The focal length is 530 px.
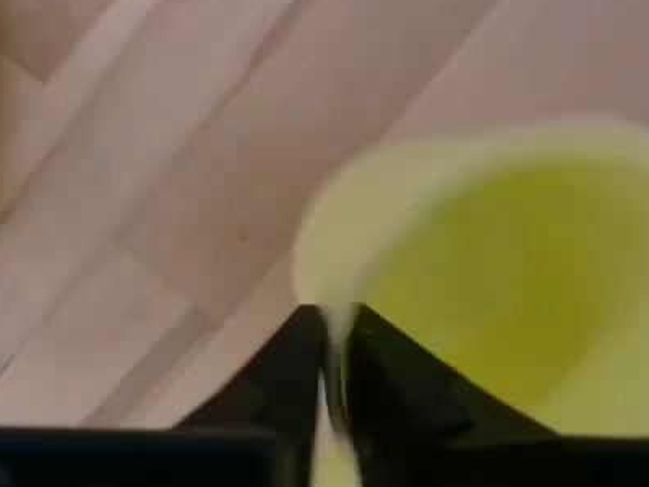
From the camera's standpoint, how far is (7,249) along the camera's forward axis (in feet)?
0.533

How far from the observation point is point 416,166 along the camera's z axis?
0.587 feet

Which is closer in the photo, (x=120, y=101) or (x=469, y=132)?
(x=120, y=101)

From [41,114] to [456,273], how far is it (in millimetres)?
141

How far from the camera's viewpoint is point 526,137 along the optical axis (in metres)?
0.192

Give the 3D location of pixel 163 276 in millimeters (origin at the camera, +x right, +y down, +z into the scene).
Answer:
(-55, 11, 174)

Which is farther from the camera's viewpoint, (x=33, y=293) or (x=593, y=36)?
(x=593, y=36)

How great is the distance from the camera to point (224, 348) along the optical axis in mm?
182

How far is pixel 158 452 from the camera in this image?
0.115 feet

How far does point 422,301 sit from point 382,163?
0.049 meters

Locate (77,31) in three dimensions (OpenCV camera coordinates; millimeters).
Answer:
(-78, -67, 157)

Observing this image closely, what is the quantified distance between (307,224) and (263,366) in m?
0.107

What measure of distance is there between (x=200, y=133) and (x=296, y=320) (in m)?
0.096

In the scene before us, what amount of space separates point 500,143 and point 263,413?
155 mm

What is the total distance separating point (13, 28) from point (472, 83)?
0.151 m

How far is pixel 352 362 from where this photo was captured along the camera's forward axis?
0.310 ft

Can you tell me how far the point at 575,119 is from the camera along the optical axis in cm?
19.5

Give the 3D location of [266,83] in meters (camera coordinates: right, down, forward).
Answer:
(-0.019, -0.053, 0.171)

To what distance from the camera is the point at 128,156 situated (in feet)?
0.545

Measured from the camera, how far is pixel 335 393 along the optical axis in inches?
3.83
